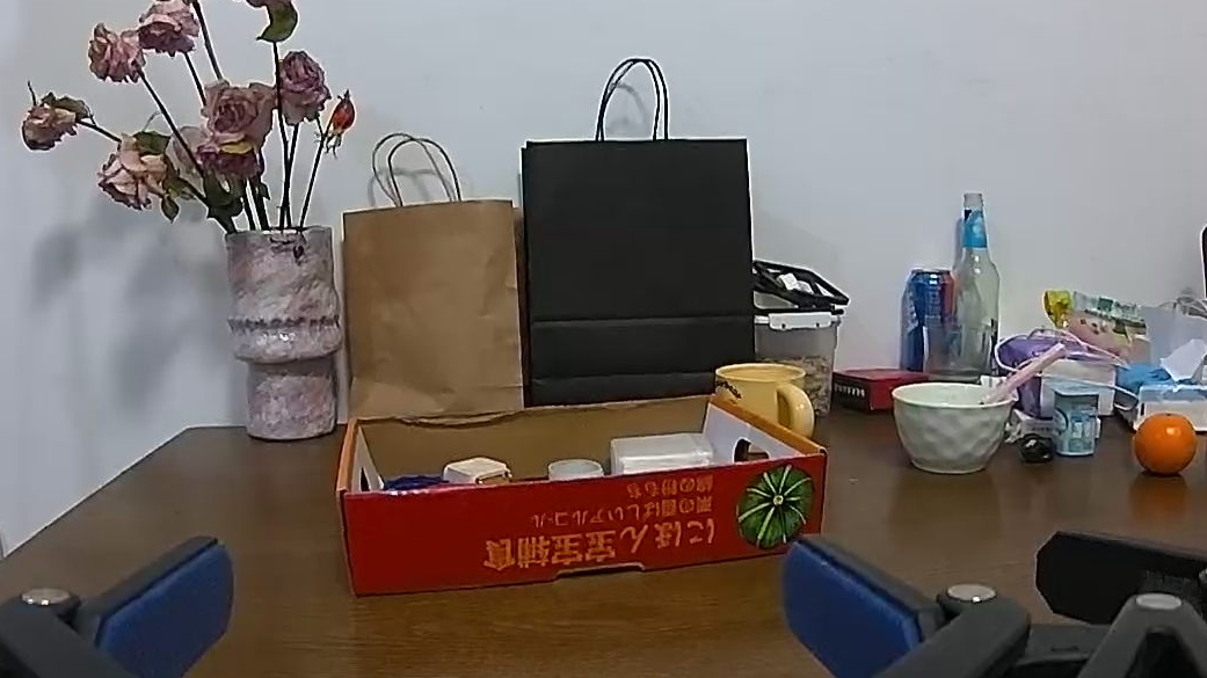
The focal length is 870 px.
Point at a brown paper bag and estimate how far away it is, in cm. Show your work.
Position in the image: (434, 303)
Opposite edges: (343, 278), (516, 271)
Apparent size = sqrt((516 - 343)^2 + (278 - 271)^2) = 173 px
Real size: about 20.6 cm
Depth = focal length * real size / apparent size = 870 * 20.6 / 173 = 103.6 cm
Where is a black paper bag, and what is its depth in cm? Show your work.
Position in the image: (633, 230)
Opposite edges: (523, 234), (750, 228)
Apparent size = sqrt((750 - 523)^2 + (234 - 228)^2) = 227 px
Real size: about 25.1 cm
Depth = focal length * real size / apparent size = 870 * 25.1 / 227 = 96.2 cm
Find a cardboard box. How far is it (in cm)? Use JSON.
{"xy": [530, 527], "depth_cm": 53.1}
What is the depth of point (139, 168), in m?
0.815
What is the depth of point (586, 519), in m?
0.536
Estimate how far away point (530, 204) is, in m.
0.934
